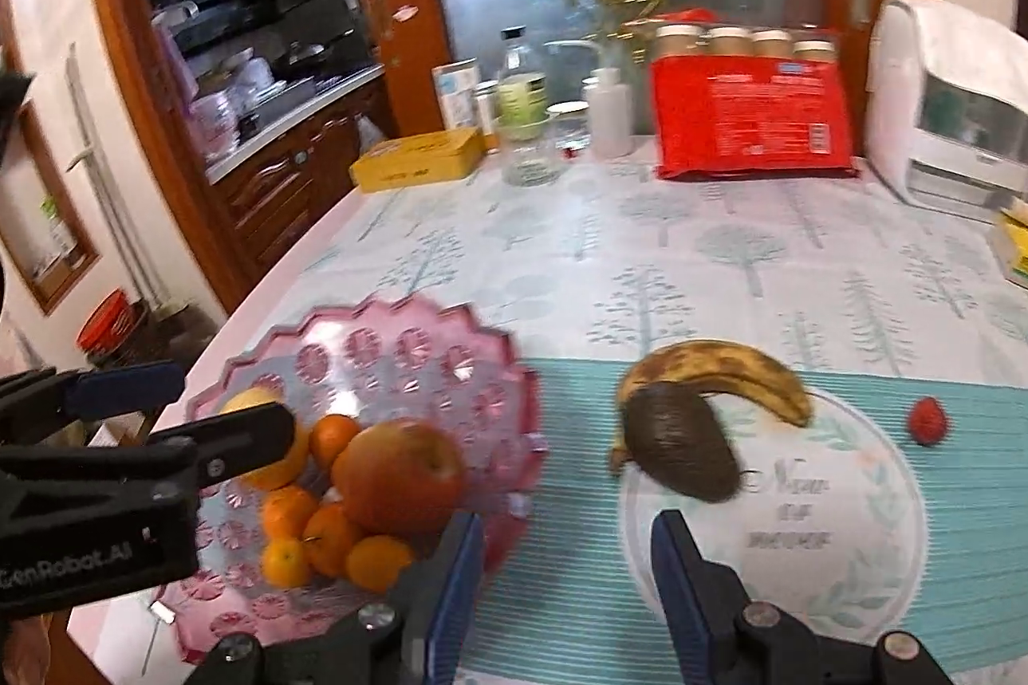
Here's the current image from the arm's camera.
Operator: In a camera frame with z pointing forward, is the z-offset from the avocado at 673,435 to the red packet at 730,114 negative or positive?
Robot: positive
Operator: If someone wrongly assumed the avocado at 673,435 and the red packet at 730,114 were equally far from the camera, would they overestimate or underestimate how big the avocado at 673,435 is compared with the red packet at 730,114?
Robot: overestimate
Operator: Suppose the avocado at 673,435 gets flicked horizontally so it crosses the whole picture before leaving. Does it go right or left?
Robot: left
Operator: Would cropping away the right half of this picture keep the red packet at 730,114 in view?
Robot: no
Operator: To centre the red packet at 730,114 in the photo, should the camera be panned right or left?
Robot: right
